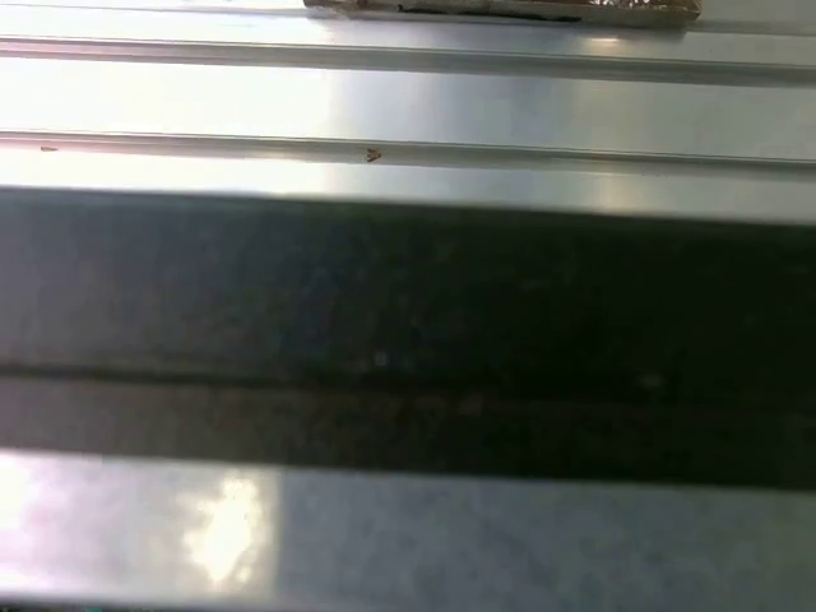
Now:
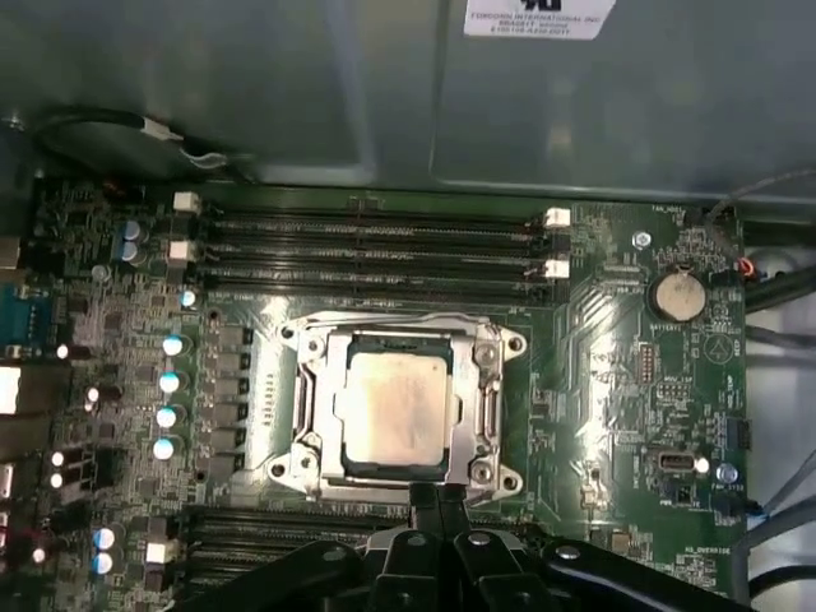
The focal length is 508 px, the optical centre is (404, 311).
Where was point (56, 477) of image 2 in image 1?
out of view
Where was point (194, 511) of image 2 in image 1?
out of view
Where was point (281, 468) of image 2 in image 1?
out of view
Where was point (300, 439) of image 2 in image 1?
out of view
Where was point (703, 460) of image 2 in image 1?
out of view
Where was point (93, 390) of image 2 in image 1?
out of view
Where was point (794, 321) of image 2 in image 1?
out of view
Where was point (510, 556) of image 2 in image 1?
on the gripper
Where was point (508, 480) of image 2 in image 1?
out of view
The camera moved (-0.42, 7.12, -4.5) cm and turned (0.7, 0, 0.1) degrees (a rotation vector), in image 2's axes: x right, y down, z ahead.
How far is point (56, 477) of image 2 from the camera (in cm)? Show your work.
Same point in image 1: out of view, so can't triangulate
Depth ≈ 19.2 cm
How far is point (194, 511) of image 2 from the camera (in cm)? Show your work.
Same point in image 1: out of view, so can't triangulate
Depth ≈ 19.9 cm
